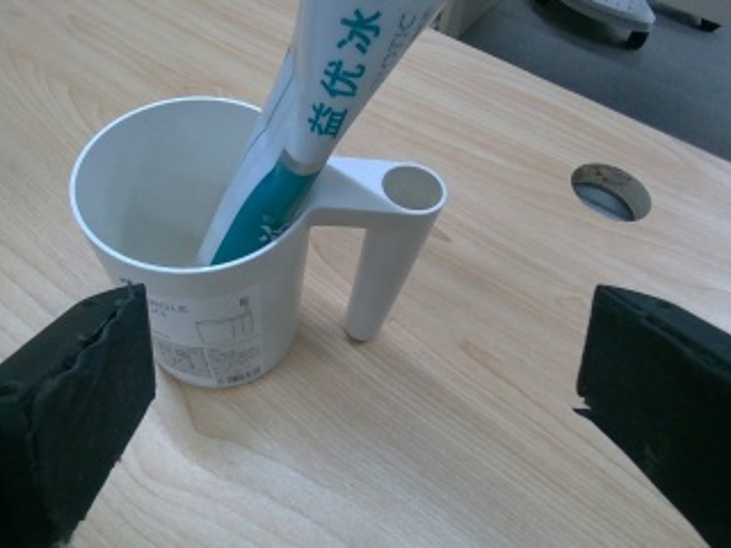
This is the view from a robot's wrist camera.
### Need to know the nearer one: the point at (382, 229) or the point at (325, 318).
The point at (382, 229).

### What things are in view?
White cup, toothpaste tube, wooden table, gripper jaws

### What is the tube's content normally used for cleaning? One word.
Teeth

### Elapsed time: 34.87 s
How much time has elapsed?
The elapsed time is 34.87 s.

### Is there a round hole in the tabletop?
Yes, there is.

